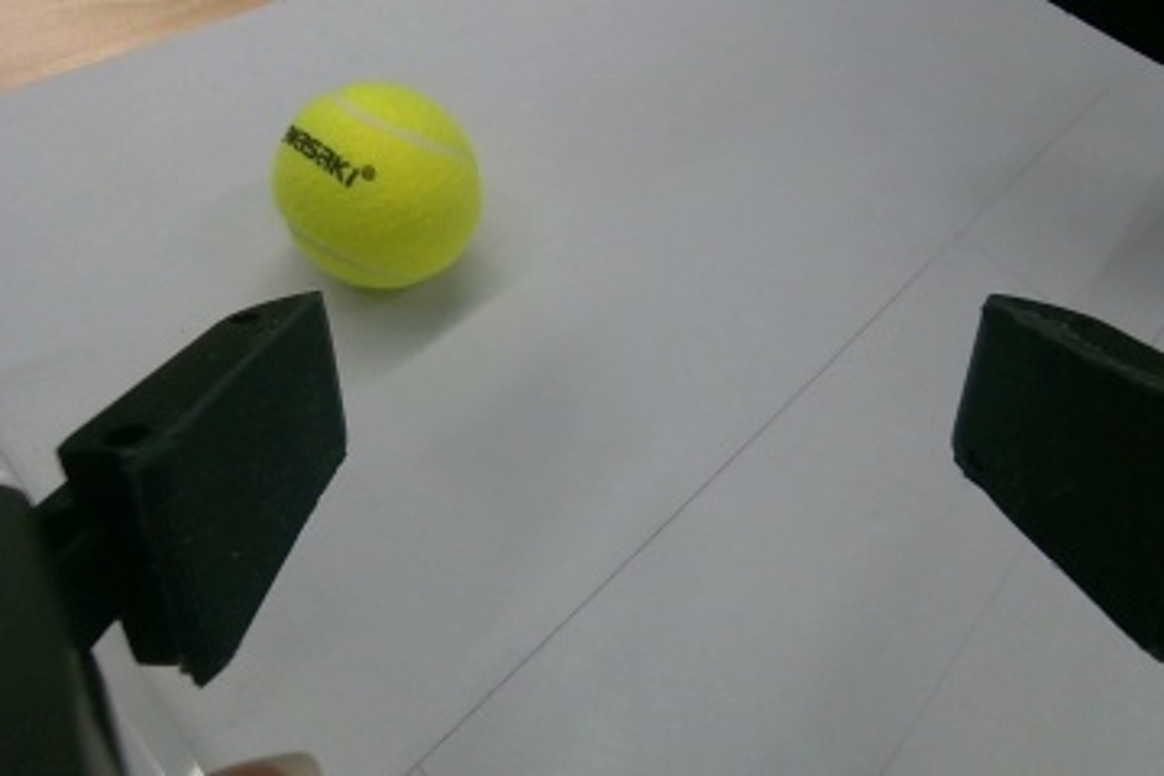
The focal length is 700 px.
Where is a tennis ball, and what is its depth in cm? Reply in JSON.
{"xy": [373, 169], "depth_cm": 20.5}
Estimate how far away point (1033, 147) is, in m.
0.366
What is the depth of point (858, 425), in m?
0.258
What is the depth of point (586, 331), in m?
0.258
